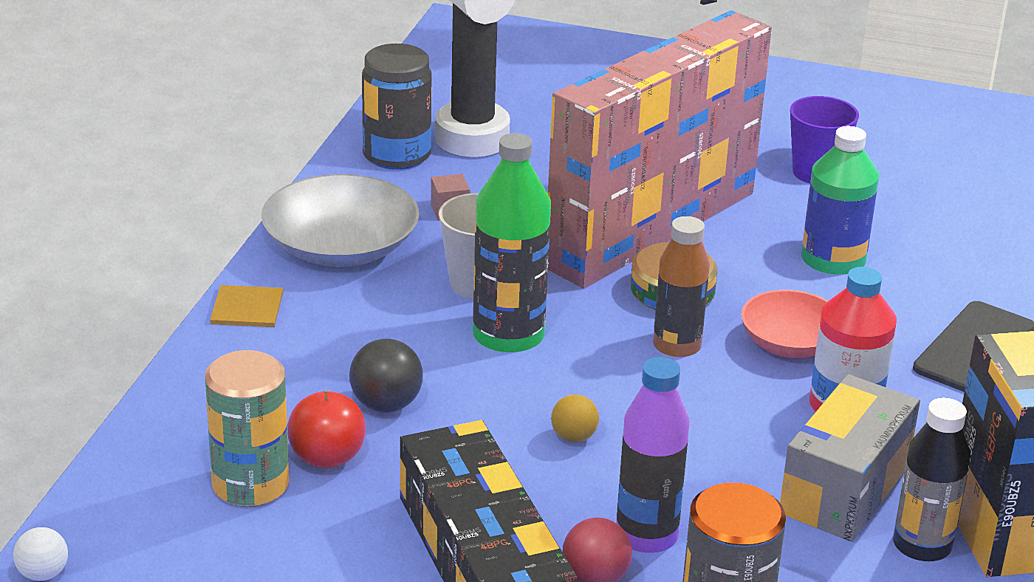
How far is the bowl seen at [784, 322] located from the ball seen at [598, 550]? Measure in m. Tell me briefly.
0.45 m

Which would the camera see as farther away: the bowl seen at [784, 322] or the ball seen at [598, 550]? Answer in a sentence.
That's the bowl.

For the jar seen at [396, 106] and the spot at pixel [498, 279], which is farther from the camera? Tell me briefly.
The jar seen at [396, 106], by depth.

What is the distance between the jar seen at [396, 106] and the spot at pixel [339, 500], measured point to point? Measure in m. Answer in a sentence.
I get 0.57 m.

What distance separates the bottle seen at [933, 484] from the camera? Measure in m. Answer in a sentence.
It's roughly 1.62 m from the lens.

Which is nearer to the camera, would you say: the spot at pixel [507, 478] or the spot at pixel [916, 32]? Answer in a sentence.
Pretty sure it's the spot at pixel [507, 478].

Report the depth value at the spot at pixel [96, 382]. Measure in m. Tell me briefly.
Close to 3.20 m.

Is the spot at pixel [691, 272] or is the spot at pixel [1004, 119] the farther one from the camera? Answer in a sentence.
The spot at pixel [1004, 119] is deeper.

